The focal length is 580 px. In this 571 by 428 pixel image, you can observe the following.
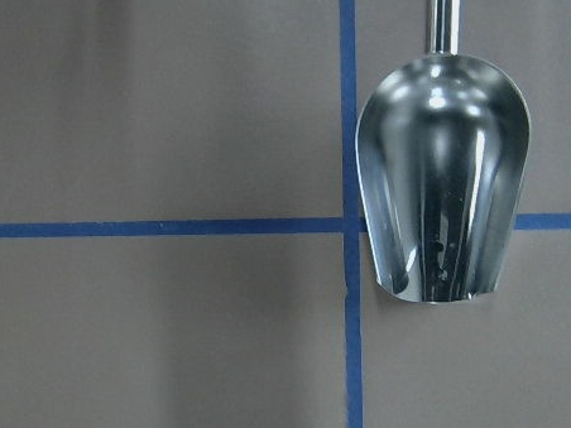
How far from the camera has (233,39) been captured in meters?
0.395

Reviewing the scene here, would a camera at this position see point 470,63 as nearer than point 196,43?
Yes

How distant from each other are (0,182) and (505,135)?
0.335 m

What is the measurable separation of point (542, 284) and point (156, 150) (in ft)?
0.865

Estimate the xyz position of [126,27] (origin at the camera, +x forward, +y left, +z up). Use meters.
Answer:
(0.403, 0.111, 0.130)

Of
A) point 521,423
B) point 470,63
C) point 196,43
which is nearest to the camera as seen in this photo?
point 470,63

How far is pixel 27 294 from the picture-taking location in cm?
40.1

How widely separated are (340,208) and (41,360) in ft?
0.752

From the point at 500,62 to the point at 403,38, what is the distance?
6.3cm

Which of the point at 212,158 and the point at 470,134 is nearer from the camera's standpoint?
the point at 470,134

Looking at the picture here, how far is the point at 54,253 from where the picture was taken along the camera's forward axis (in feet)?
1.313

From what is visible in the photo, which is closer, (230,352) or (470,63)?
(470,63)

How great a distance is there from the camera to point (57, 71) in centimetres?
40.7

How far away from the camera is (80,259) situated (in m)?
0.398

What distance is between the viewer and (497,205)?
0.343 meters

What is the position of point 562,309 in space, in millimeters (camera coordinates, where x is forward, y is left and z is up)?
(364, -170, -59)

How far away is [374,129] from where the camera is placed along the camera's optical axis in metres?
0.347

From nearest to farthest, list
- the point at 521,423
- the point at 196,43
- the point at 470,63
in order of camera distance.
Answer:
the point at 470,63 < the point at 521,423 < the point at 196,43

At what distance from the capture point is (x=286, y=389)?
0.379 m

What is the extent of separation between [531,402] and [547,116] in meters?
0.177

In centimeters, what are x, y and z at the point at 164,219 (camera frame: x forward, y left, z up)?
(39.3, 8.2, -0.3)

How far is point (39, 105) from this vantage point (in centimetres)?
40.7

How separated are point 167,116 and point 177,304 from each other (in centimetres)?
12.8
